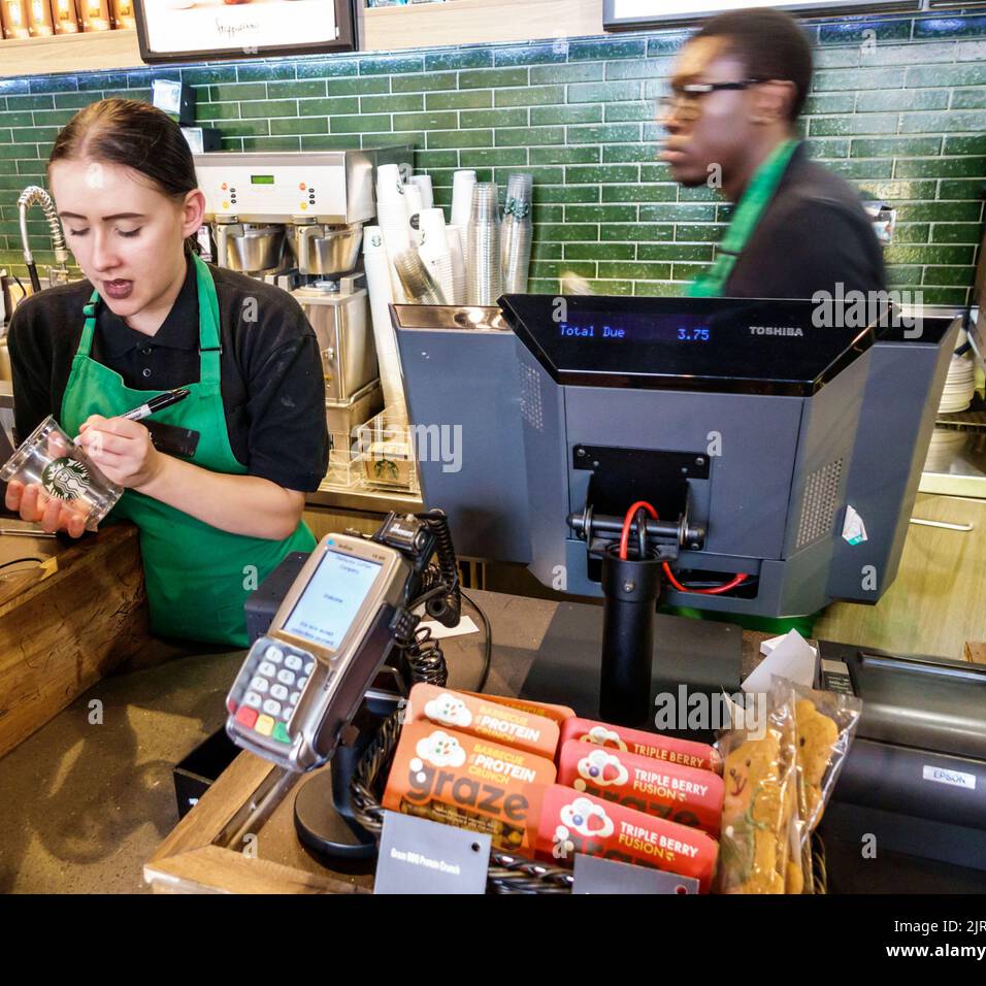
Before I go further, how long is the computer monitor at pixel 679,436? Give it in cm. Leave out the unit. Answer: 38.5
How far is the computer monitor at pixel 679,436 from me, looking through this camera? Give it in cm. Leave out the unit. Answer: 85.4
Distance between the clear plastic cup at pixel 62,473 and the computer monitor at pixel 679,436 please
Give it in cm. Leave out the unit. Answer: 62.3
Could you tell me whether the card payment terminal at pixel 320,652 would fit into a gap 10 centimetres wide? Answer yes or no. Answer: Yes.
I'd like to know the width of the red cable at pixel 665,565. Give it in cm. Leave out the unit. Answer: 0.7
